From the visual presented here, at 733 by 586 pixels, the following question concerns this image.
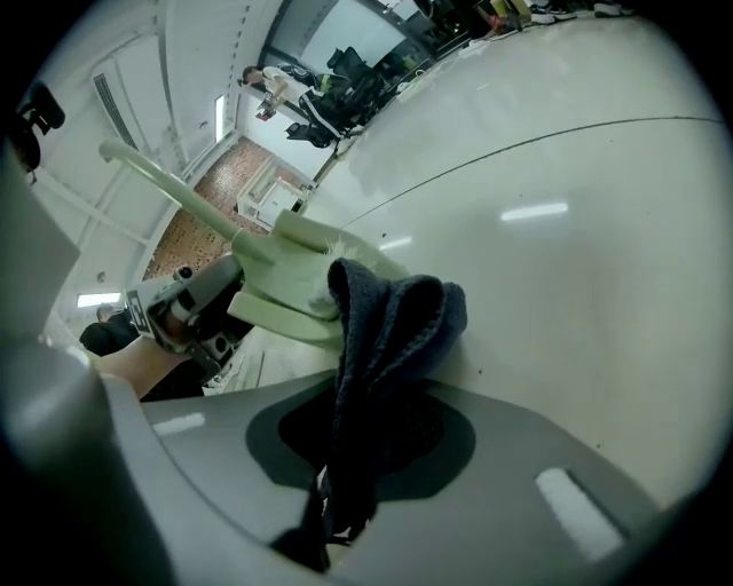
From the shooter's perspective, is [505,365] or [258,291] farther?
[258,291]

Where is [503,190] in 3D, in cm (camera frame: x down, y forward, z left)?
(-7.2, 9.9, -10.1)

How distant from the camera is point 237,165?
2.95 m

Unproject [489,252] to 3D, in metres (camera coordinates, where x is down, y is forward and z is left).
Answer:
(-0.022, 0.095, -0.077)

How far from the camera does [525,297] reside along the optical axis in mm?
70

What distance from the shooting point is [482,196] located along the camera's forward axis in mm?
113

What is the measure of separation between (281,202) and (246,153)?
1.73 m

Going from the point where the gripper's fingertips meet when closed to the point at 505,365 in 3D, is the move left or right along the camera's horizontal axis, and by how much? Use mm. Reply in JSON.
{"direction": "right", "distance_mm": 73}

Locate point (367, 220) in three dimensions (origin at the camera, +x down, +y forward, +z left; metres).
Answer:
(-0.104, 0.260, 0.000)

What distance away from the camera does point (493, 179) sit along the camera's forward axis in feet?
0.36

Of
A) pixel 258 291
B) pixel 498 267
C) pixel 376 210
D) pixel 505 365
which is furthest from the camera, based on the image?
pixel 376 210

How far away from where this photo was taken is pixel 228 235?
10.8cm

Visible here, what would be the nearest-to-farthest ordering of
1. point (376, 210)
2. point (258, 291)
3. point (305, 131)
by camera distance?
point (258, 291), point (376, 210), point (305, 131)

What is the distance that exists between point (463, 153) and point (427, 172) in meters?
0.05

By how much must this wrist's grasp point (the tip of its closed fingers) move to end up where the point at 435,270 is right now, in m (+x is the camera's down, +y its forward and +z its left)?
(-0.065, 0.017, -0.058)

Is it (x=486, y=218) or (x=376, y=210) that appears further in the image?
(x=376, y=210)

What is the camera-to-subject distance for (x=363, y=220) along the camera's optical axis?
0.890ft

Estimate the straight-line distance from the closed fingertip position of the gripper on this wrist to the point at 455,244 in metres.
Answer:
0.11

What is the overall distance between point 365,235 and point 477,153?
169 millimetres

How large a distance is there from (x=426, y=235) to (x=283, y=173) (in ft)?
15.31

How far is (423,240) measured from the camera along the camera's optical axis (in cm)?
14.6

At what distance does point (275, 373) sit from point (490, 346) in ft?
1.19

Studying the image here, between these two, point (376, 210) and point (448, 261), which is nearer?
point (448, 261)

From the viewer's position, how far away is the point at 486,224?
0.10m

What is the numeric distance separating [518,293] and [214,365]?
0.954 ft

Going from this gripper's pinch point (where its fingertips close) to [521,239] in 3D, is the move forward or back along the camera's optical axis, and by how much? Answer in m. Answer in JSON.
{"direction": "back", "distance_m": 0.026}

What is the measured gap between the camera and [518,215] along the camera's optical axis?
0.09 metres
